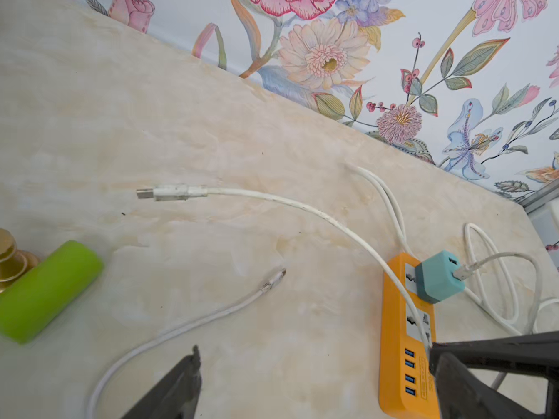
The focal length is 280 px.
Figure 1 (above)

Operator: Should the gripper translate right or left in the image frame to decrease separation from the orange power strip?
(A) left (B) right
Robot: B
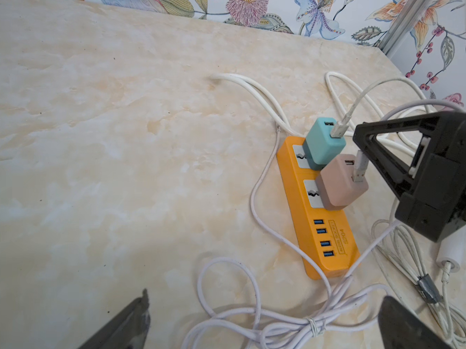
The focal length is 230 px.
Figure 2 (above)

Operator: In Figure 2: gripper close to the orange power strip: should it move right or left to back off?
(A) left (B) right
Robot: A
